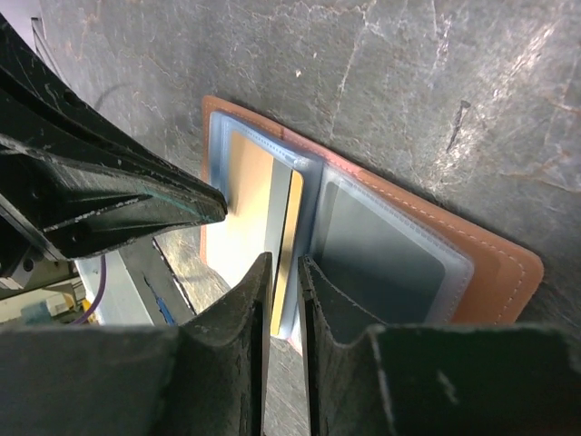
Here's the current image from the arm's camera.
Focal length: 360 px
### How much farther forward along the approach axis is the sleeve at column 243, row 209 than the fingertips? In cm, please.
approx. 3.1 centimeters

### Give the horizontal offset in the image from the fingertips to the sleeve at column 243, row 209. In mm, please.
19 millimeters left

